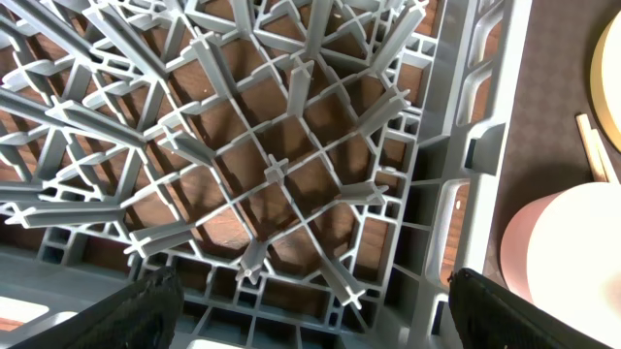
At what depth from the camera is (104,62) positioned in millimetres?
232

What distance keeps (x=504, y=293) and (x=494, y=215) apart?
0.214 m

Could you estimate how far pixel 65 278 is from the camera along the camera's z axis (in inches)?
7.84

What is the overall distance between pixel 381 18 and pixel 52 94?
0.850 feet

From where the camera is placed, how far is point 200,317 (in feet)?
0.740

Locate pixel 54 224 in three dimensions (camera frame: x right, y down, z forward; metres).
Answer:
(-0.136, 0.026, 0.164)

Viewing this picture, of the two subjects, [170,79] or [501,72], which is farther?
[170,79]

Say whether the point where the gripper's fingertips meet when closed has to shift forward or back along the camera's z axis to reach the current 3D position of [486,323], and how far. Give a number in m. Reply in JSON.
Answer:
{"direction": "back", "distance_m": 0.019}

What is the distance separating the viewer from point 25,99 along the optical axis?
7.39 inches

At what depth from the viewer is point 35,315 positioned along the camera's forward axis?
16.7 cm

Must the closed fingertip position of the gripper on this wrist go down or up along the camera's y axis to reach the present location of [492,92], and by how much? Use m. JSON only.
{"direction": "up", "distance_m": 0.078}

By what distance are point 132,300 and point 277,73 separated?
0.639 feet

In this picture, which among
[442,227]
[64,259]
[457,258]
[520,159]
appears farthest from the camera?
[520,159]

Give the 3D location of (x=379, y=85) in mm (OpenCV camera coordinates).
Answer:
(55, -74, 260)

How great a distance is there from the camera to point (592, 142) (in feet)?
0.881

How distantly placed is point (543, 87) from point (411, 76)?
0.122 metres

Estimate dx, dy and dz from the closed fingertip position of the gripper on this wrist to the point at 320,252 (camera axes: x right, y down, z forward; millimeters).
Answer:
(7, 25, 147)

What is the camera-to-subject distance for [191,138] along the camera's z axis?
18.5 centimetres

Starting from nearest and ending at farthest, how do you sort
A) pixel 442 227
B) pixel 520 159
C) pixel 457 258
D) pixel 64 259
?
pixel 457 258 → pixel 442 227 → pixel 64 259 → pixel 520 159

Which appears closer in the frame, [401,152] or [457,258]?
[457,258]

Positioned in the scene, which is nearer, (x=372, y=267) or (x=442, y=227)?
(x=442, y=227)

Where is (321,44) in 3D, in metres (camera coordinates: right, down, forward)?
(0.006, -0.097, 0.232)

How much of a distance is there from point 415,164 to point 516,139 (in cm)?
9.9

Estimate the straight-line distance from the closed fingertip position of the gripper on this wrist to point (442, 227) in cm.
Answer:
12.9

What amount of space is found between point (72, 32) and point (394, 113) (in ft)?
0.720

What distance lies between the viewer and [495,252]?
0.260 metres

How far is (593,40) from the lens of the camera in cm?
28.3
